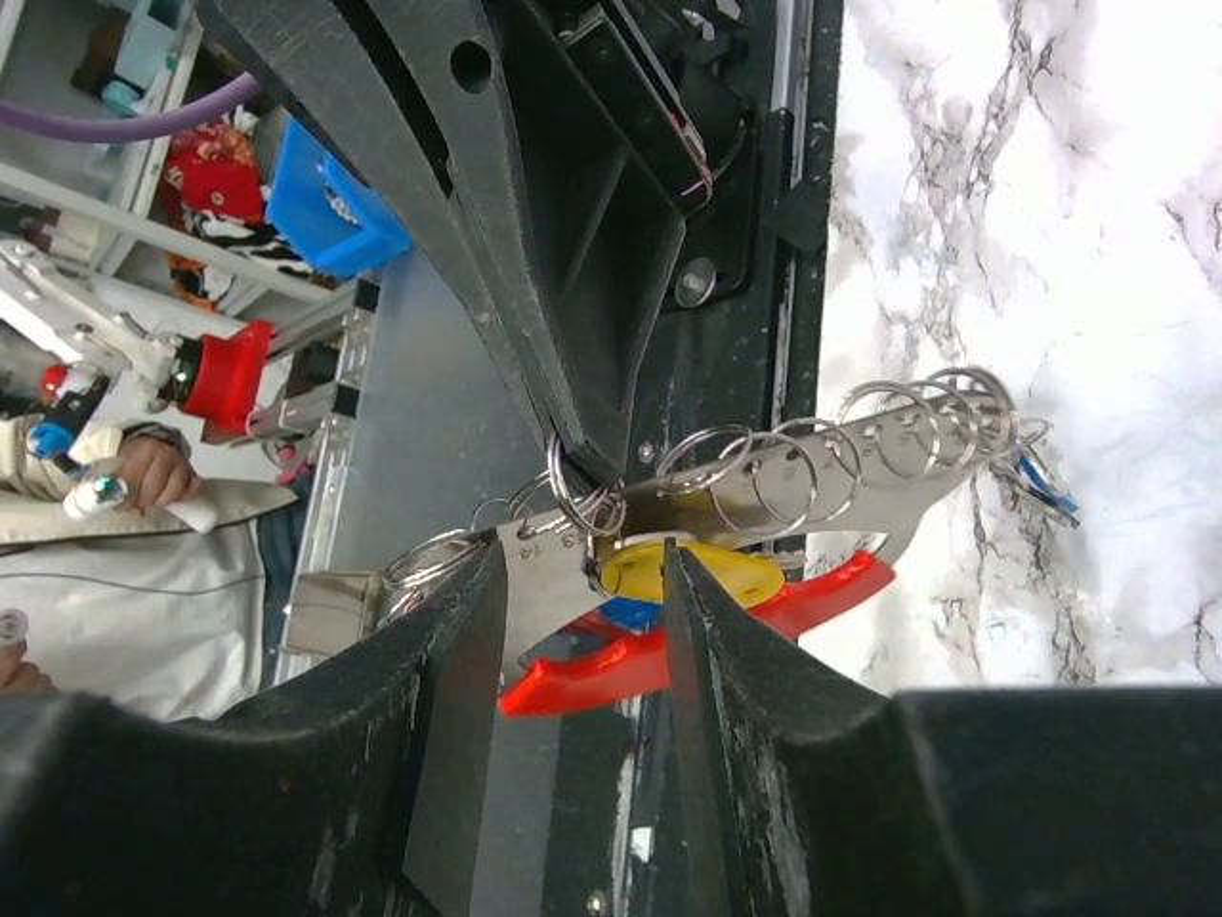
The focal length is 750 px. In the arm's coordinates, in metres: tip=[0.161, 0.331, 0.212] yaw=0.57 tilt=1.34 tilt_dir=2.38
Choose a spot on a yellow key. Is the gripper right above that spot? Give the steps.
Yellow key: at (749, 577)
Where the gripper would land: (623, 569)
Gap right in the picture ~ 0.012 m
Gap up in the picture ~ 0.000 m
Picture right, in the arm's axes = (cos(yaw), sin(yaw)) = (cos(0.57), sin(0.57)) = (0.842, 0.540)
Picture up, in the arm's axes = (-sin(yaw), cos(yaw)) = (-0.540, 0.842)
Move = gap right * picture right + gap up * picture up = 0.012 * (0.842, 0.540) + 0.000 * (-0.540, 0.842) = (0.010, 0.006) m
Goal = tip + move = (0.161, 0.331) + (0.010, 0.006) = (0.171, 0.337) m
Distance to move = sqrt(0.010**2 + 0.006**2) = 0.012 m
Lined up (within 0.02 m)? 0.012 < 0.02, so yes
